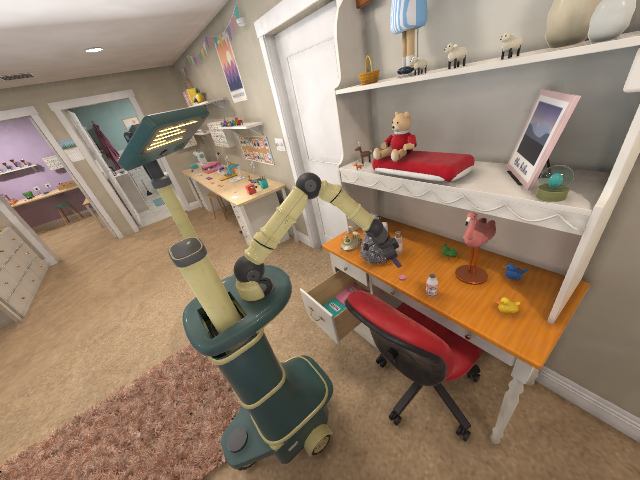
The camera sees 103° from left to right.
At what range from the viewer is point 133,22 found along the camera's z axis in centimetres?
212.3

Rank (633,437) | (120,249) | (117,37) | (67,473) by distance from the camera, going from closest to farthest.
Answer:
(633,437) → (67,473) → (117,37) → (120,249)

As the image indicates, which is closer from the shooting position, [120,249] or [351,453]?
[351,453]

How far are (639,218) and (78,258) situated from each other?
600.8cm

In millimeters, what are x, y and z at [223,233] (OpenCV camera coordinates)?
(-1480, -100, 3864)

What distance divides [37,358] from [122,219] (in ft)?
8.917

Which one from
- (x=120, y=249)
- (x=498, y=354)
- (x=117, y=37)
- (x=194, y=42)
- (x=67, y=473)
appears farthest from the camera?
(x=120, y=249)

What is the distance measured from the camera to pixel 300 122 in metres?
2.228

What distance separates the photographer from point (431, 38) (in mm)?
1055

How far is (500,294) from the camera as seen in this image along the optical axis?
41.22 inches

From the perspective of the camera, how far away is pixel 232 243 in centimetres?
353.0

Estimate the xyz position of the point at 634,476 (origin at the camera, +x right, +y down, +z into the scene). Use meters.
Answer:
(1.326, 0.997, 1.062)

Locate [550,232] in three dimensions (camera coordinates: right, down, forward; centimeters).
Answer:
(94.6, -3.1, 103.4)

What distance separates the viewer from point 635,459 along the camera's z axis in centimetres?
110.2

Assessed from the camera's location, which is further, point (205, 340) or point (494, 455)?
point (494, 455)

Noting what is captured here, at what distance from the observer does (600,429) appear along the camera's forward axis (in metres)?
1.204

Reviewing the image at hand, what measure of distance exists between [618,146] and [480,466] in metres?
1.417

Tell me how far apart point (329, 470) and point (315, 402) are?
34.7 cm

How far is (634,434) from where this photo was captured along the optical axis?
114.3 centimetres

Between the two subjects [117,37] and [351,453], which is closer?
[351,453]

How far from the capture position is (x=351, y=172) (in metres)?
1.379

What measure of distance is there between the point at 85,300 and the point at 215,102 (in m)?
2.851

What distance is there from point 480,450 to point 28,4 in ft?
11.563
